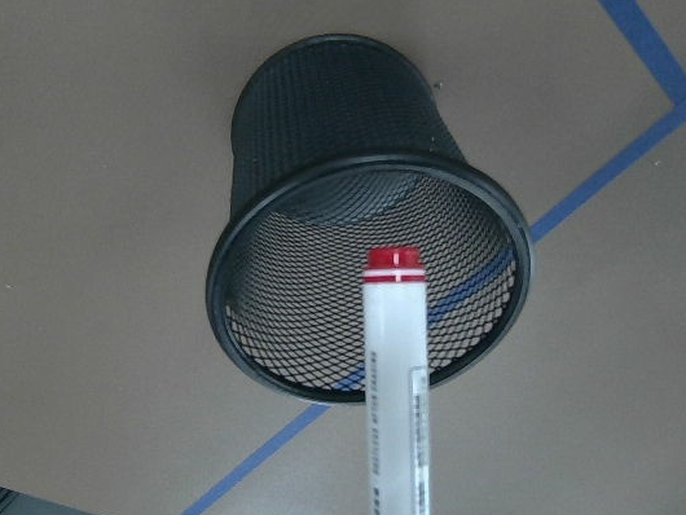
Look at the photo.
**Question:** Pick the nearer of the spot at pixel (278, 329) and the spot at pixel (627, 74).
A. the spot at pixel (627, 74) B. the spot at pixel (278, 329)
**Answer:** B. the spot at pixel (278, 329)

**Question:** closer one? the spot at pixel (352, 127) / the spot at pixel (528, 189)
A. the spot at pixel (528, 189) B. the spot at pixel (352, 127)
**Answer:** B. the spot at pixel (352, 127)

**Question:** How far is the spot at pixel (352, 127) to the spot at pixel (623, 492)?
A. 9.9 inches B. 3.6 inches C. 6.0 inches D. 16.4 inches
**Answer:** D. 16.4 inches

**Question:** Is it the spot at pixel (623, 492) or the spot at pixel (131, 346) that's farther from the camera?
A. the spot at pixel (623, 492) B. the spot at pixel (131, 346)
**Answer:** A. the spot at pixel (623, 492)

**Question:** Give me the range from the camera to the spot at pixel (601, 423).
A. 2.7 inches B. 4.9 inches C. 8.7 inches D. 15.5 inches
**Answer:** D. 15.5 inches

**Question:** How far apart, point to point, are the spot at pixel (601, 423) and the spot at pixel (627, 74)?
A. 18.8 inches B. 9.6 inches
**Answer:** B. 9.6 inches

